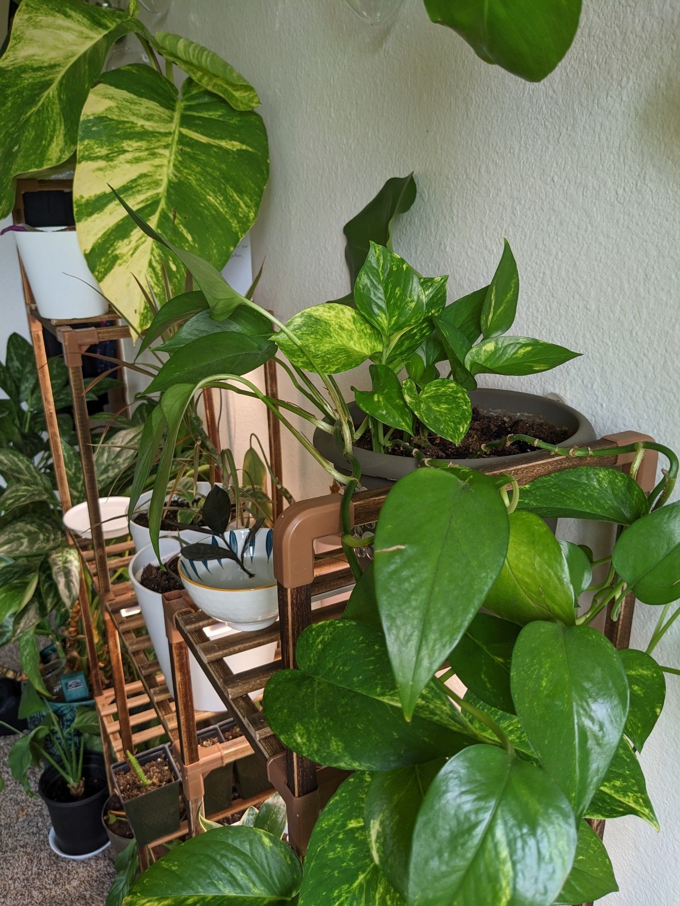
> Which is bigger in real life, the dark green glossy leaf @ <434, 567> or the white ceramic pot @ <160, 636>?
white ceramic pot
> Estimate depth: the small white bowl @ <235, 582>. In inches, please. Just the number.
41.1
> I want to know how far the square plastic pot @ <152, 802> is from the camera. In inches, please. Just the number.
57.1
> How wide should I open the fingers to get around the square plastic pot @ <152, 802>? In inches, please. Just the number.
3.4
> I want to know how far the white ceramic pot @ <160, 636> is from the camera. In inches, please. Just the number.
48.2
